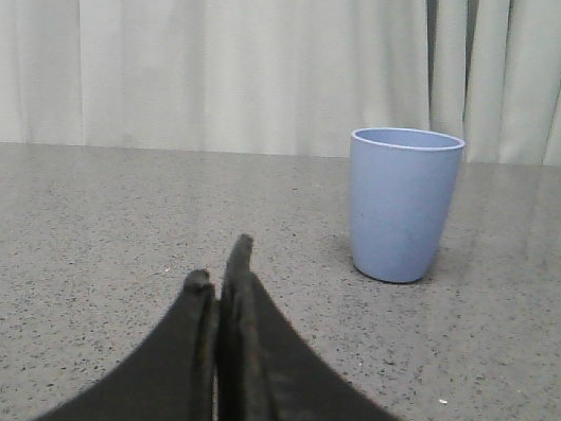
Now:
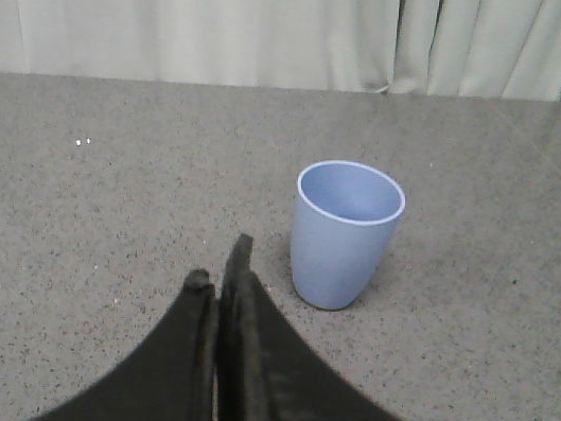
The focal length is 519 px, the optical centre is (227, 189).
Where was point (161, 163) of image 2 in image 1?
[208, 194]
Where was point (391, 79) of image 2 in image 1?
hidden
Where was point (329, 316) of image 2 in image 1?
[397, 288]
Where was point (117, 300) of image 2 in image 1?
[167, 271]
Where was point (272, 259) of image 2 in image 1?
[328, 250]
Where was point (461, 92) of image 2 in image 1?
[502, 159]
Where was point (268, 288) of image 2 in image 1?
[327, 269]
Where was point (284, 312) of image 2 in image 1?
[347, 284]
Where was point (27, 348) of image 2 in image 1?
[73, 299]
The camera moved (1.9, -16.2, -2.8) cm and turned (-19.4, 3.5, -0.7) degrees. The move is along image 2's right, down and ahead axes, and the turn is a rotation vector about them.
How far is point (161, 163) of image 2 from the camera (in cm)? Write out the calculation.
In image 1: (208, 194)
Lens distortion: small
Corrected for the turn = (208, 194) rotated by (19.4, -3.5, 0.7) degrees = (175, 11)
Shift in y = 11 − 163 = -152 px
Pixels from centre = 11 − 189 = -178 px
Depth = (focal length × move down − pixels from centre × move ahead) / shift = (519 × (-16.2) − (-178) × (-2.8)) / (-152) = (-8407.8 − 498.4) / (-152) = -8906.2 / (-152) = 58.6 cm
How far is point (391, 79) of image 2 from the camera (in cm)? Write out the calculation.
In image 1: hidden, so can't triangulate
Estimated depth ≈ 77.1 cm
